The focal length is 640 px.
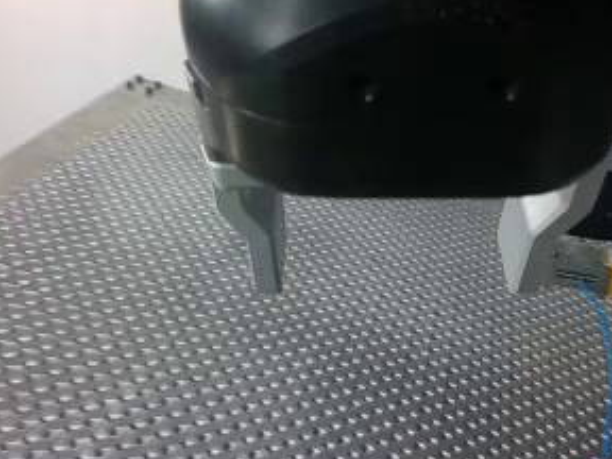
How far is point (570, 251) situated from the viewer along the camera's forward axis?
0.467 meters

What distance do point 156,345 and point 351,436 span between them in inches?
7.20

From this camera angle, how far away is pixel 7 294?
576 mm

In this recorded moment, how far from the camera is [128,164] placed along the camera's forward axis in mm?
791

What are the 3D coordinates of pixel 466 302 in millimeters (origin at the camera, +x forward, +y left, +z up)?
(692, -175, -80)

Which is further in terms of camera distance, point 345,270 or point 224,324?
point 345,270

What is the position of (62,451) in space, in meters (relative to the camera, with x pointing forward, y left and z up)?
(0.459, 0.169, -0.155)

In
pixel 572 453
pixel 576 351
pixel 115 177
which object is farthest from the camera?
pixel 115 177

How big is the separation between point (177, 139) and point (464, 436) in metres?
0.539

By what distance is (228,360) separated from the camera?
559mm

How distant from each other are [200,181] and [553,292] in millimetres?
440

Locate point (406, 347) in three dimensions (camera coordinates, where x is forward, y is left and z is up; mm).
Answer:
(613, -97, -113)

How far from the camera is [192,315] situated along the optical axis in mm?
596

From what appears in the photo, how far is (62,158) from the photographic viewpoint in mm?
775

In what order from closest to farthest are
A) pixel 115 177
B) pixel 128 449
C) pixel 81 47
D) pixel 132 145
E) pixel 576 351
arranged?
1. pixel 128 449
2. pixel 576 351
3. pixel 115 177
4. pixel 132 145
5. pixel 81 47

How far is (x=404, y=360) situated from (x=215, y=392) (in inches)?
7.10

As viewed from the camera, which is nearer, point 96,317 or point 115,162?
point 96,317

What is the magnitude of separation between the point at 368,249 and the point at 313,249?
0.067 meters

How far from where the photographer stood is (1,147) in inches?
69.58

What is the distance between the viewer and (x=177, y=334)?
572 millimetres

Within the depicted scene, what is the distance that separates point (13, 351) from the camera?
1.722 feet

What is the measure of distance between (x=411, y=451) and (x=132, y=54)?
116.1cm

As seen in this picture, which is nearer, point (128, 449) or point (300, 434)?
point (128, 449)
